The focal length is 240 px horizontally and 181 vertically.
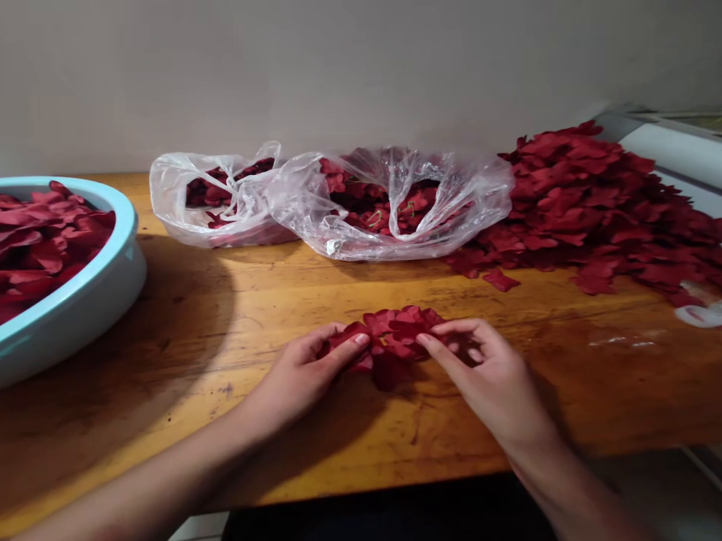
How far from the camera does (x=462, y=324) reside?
0.727 feet

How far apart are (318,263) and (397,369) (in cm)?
19.8

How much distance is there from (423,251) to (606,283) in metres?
0.263

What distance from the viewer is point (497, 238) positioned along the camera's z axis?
36.9 cm

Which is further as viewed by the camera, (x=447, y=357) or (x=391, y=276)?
(x=391, y=276)

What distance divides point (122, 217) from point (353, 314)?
0.284 m

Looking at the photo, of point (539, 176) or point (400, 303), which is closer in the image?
point (400, 303)

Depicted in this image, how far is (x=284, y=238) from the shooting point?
0.356 m

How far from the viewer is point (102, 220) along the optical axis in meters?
0.215

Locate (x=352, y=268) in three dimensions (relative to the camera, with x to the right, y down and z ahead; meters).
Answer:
(-0.014, -0.003, 0.341)

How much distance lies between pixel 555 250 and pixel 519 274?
81 mm

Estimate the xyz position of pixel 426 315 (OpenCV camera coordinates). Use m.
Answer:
(0.073, 0.071, 0.290)

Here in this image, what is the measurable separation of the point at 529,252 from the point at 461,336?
23.2 centimetres

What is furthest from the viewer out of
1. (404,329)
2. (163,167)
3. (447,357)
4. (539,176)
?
(539,176)

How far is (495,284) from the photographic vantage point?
34.8cm

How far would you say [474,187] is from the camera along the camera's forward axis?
320 millimetres

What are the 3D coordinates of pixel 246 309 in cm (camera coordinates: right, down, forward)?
(-14.0, 6.4, 27.1)

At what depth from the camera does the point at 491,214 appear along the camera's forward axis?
0.331 metres

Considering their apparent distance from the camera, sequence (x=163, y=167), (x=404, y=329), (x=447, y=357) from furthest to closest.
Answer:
(x=163, y=167) > (x=404, y=329) > (x=447, y=357)

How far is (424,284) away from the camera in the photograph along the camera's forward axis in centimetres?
33.5

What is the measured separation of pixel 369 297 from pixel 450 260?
14.3 cm

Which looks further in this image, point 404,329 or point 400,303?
point 400,303

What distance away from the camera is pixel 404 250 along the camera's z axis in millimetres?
304
